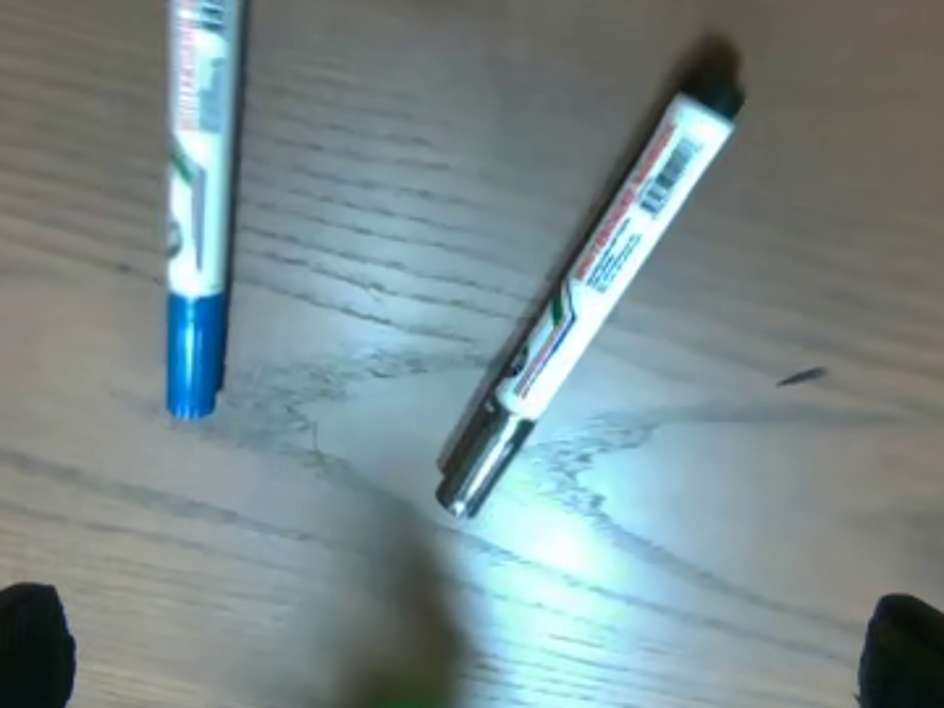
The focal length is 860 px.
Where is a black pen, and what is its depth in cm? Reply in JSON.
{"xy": [588, 279], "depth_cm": 21.8}
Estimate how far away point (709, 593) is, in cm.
27.1
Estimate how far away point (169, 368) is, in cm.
23.9
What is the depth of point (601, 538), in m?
0.27
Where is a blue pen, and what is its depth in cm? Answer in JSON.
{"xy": [203, 150], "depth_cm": 21.0}
